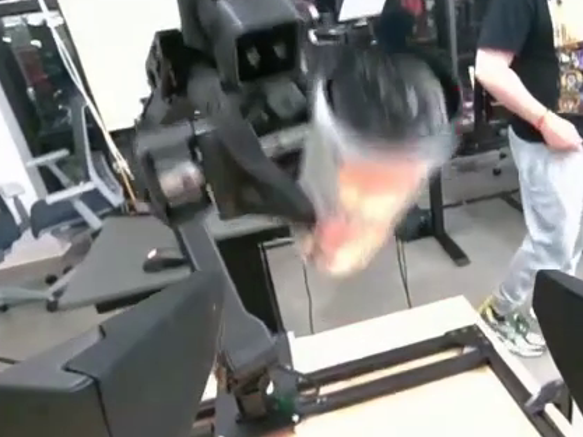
Can you estimate how far the spot at 566,171 is from the spot at 429,23 (cm)? Tell me briefly. Roughly 255 centimetres.
what is distance of the spot at 55,166 to the camera
I need it in cm. Answer in a sentence. Its depth is about 322 centimetres.
Tell which is farther away: the spot at 566,171 or the spot at 380,398. Answer in a sentence. The farther one is the spot at 566,171.
I want to know how far the spot at 517,331 is from the camera. I need it in cm. Tell me briefly. Close to 177 centimetres.
